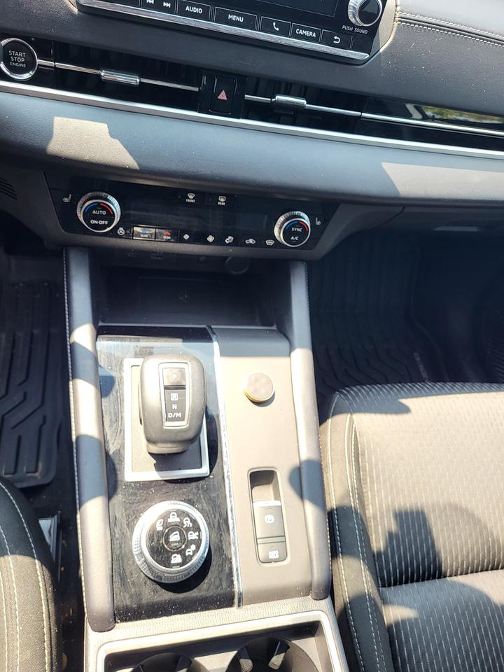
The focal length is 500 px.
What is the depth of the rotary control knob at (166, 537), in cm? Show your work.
Endpoints: (171, 500), (170, 584)
True size ≈ 7.9 cm
Size in the image = √((171 - 170)² + (584 - 500)²) = 84 px
Distance from the camera = focal length · true size / size in the image = 500 · 7.9 / 84 = 47.0 cm
